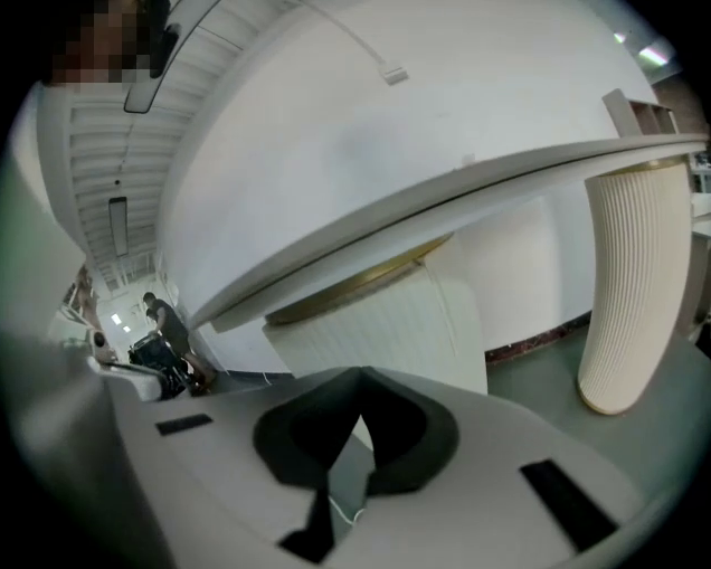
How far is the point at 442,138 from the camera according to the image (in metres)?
0.435

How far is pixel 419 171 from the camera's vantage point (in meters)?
0.506

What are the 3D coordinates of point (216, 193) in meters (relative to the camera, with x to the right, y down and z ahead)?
(-0.955, -0.617, 0.875)

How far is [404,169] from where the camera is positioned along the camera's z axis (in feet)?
1.710

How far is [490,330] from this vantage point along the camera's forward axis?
0.611 metres

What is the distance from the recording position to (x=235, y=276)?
105.1 centimetres

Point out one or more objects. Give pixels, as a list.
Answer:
- ribbed white leg (628, 290)

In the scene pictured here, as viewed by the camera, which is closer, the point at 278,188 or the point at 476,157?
the point at 476,157

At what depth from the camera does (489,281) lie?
0.553m

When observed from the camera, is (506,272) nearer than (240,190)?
Yes

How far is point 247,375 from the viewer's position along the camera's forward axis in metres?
1.622

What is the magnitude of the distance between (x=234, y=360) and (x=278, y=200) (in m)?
1.885

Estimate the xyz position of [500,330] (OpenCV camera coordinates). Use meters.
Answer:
(0.641, 0.205, 0.592)

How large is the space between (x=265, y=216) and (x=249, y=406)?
3.116 ft

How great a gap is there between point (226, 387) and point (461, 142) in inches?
116.32

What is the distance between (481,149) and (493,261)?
411mm

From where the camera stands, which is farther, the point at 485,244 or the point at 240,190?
the point at 240,190

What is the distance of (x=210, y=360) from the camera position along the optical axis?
6.879 ft
